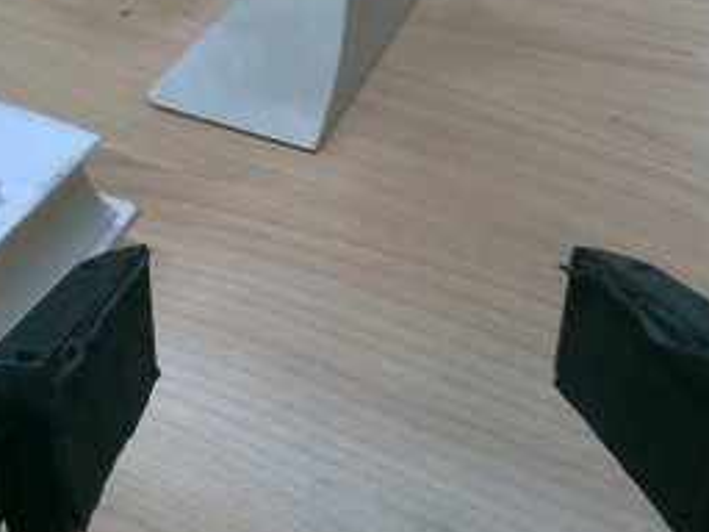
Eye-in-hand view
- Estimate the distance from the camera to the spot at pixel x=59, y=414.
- ~2.5 inches
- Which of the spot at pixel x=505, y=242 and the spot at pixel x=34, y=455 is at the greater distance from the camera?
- the spot at pixel x=505, y=242
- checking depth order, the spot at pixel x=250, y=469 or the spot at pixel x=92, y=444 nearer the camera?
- the spot at pixel x=92, y=444
